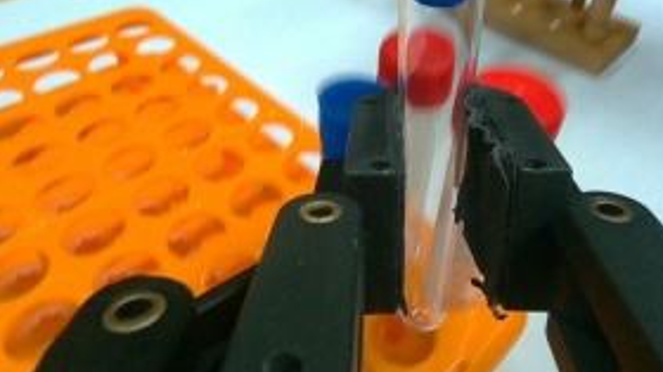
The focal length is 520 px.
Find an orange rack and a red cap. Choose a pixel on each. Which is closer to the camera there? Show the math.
Orange rack: at (98, 162), depth ≈ 18.2 cm
Red cap: at (519, 81), depth ≈ 9.4 cm
Comparison: 9.4 < 18.2
Closer to the camera: red cap
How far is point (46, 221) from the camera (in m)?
0.161
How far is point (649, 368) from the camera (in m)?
0.050
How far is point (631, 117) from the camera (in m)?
0.304
